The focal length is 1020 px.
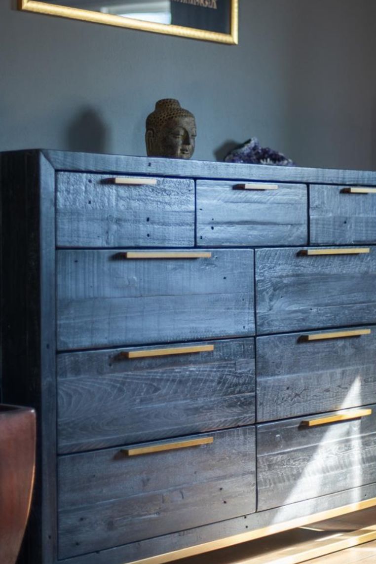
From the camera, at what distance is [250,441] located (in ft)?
9.10

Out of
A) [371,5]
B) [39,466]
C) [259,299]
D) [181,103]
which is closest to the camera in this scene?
[39,466]

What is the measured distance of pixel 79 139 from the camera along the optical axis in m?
3.04

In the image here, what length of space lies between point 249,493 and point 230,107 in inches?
53.1

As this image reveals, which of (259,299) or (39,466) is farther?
(259,299)

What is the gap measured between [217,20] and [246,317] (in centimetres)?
115

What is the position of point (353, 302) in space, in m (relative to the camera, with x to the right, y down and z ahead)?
(0.50, 0.06, 3.08)

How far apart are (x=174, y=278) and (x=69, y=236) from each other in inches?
13.8

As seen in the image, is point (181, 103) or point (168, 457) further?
point (181, 103)

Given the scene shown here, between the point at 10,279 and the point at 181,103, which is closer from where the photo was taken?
the point at 10,279

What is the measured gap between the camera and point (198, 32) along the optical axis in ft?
10.9

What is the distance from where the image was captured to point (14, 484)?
7.11 feet

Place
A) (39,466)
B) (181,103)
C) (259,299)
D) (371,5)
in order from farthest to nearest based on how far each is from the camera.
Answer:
(371,5), (181,103), (259,299), (39,466)

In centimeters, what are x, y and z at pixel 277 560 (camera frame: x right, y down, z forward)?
(25, 77, 289)

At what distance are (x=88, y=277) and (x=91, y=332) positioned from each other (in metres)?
0.13

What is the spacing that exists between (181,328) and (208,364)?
0.13 meters

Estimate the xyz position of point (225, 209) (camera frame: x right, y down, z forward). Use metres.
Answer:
(0.10, -0.19, 2.70)

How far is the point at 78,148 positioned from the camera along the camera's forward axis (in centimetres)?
305

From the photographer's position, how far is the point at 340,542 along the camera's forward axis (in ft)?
10.1

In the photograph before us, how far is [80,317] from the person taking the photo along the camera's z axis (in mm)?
2371

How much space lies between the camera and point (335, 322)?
3022 mm

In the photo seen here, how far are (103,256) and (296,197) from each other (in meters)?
0.72

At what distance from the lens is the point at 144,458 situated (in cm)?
251
